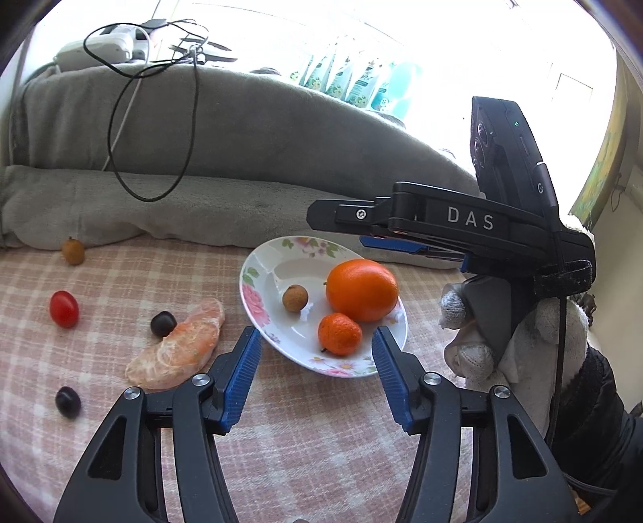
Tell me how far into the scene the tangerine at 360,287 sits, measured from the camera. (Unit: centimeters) I'd estimate 23.0 cm.
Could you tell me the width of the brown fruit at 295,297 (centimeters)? About 2.6 cm, judging by the image.
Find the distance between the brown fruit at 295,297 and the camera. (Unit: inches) 9.3 in from the camera.
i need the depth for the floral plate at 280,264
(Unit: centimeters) I'd say 26.9 cm.
